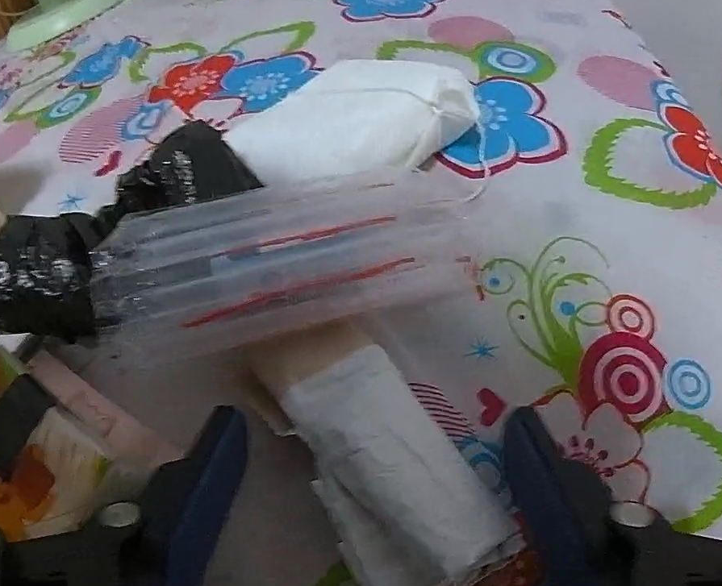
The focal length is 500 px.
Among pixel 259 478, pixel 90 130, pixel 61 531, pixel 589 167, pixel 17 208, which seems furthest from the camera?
pixel 90 130

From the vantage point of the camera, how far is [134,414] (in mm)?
135

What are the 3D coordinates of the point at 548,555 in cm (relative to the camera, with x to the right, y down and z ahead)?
(3.5, 5.0, 8.0)

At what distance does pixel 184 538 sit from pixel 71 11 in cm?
55.3

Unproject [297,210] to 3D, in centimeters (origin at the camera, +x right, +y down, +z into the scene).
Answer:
(-1.7, -2.2, 13.0)

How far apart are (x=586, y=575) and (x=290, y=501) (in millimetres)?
76

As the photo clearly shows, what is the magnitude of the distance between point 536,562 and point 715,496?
0.05 metres

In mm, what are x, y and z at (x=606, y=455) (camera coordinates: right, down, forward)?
(64, 43, 114)

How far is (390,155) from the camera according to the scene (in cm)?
16.3

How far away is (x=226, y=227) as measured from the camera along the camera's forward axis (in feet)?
0.42

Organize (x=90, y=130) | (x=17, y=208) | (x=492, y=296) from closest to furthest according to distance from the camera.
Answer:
(x=492, y=296) → (x=17, y=208) → (x=90, y=130)

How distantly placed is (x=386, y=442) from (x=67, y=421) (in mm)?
75

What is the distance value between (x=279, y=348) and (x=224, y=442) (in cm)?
3.4

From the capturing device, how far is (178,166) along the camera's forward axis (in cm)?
14.4

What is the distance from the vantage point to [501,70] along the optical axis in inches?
9.30

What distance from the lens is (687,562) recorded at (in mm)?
60

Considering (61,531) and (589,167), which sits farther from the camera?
(589,167)

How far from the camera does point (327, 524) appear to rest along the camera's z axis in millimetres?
113

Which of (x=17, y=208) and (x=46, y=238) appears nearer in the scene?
(x=46, y=238)

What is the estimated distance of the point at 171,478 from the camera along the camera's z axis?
0.09 meters

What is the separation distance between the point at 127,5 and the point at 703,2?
681mm

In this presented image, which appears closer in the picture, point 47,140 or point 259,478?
point 259,478

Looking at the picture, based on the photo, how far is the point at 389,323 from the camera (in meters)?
0.15
